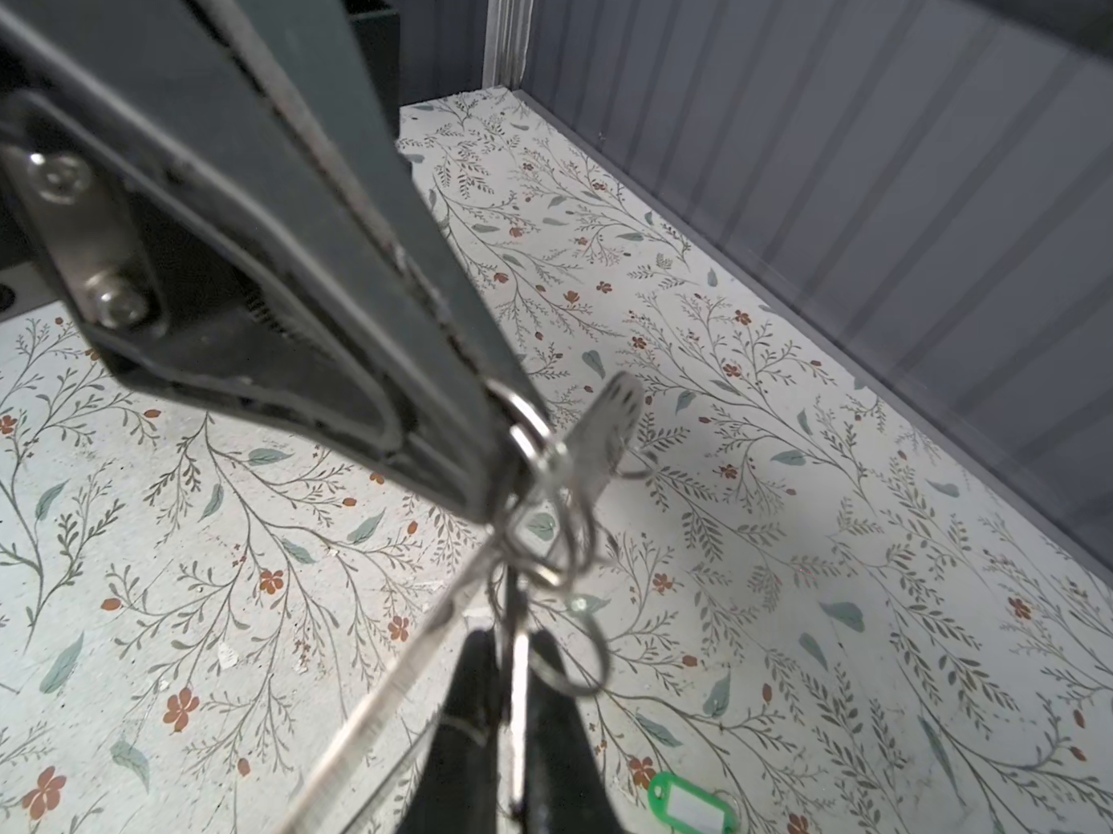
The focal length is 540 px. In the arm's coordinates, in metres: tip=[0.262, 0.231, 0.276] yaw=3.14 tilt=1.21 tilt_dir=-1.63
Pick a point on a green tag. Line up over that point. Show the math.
Green tag: pixel (693, 807)
Where the gripper would land: (436, 810)
Gap right in the picture: about 0.142 m
Gap up in the picture: about 0.001 m
Picture right, in the arm's axes = (cos(yaw), sin(yaw)) = (cos(3.14), sin(3.14)) = (-1.000, 0.002)
Picture up, in the arm's axes = (-sin(yaw), cos(yaw)) = (-0.002, -1.000)
Move = gap right * picture right + gap up * picture up = 0.142 * (-1.000, 0.002) + 0.001 * (-0.002, -1.000) = (-0.142, -0.001) m
New position = tip + move = (0.262, 0.231) + (-0.142, -0.001) = (0.120, 0.230) m
Distance to move = sqrt((-0.142)^2 + (-0.001)^2) = 0.142 m
Lined up already (within 0.02 m)? 0.142 >= 0.02, so no
